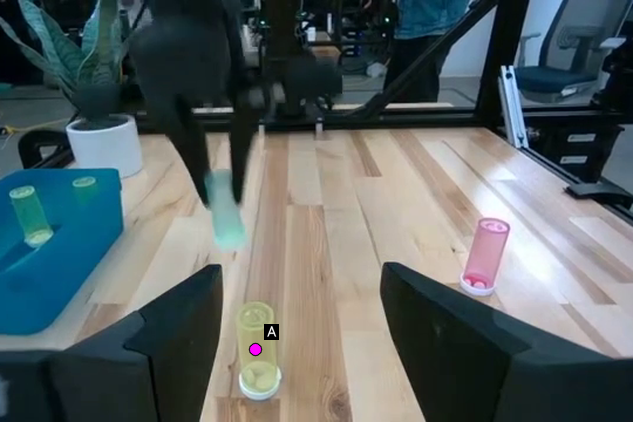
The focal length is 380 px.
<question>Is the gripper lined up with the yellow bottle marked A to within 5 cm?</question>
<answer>no</answer>
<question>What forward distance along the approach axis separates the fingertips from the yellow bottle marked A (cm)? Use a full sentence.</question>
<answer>The fingertips would draw even with the yellow bottle marked A after a forward move of 8.8 cm.</answer>
